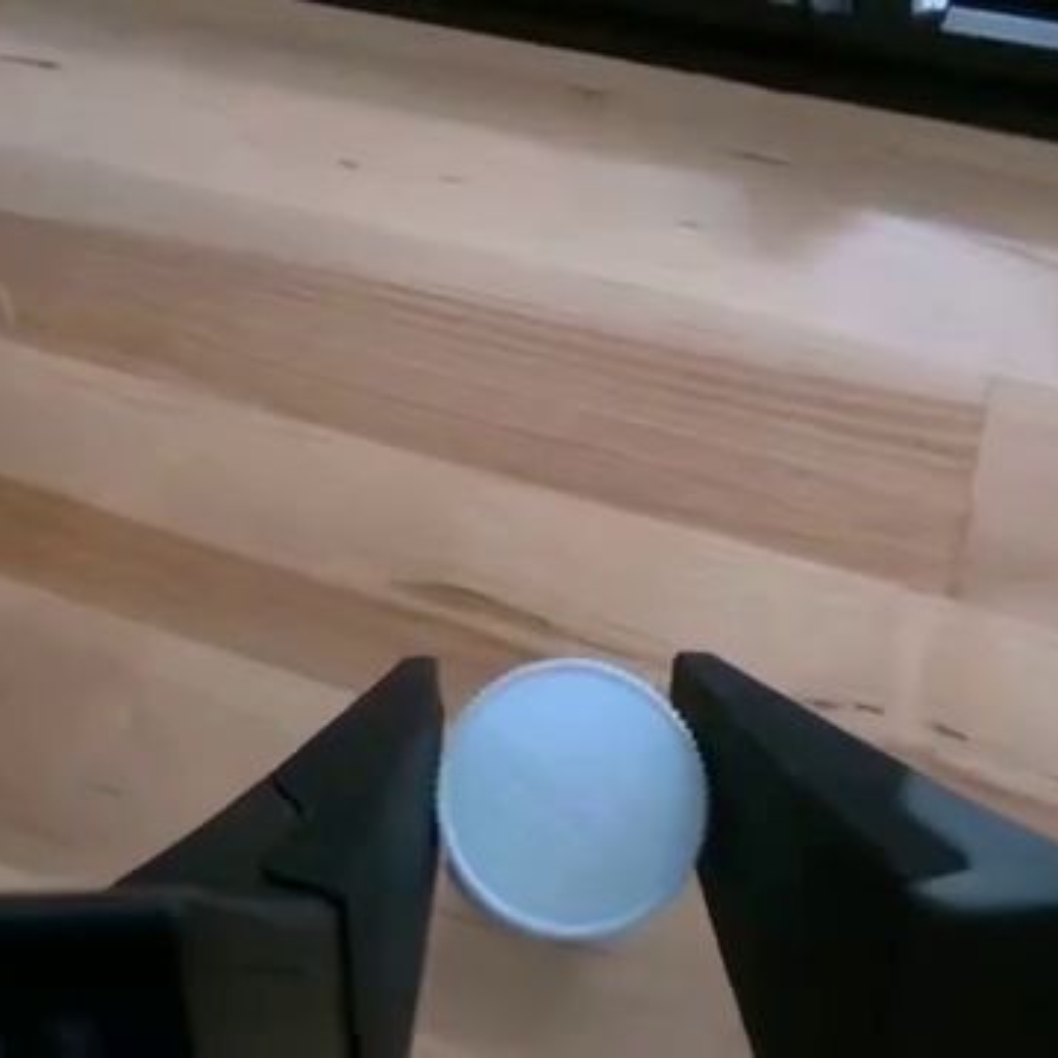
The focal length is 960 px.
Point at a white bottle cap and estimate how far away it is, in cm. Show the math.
Position in the image: (571, 794)
Edges: (573, 659), (573, 941)
Size in pixels = 941 − 659 = 282 px
Actual size ≈ 2.6 cm
Depth = focal length × actual size ÷ size in pixels = 960 × 2.6 ÷ 282 = 8.9 cm
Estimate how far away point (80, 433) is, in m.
0.179
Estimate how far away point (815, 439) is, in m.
0.168
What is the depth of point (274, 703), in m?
0.158
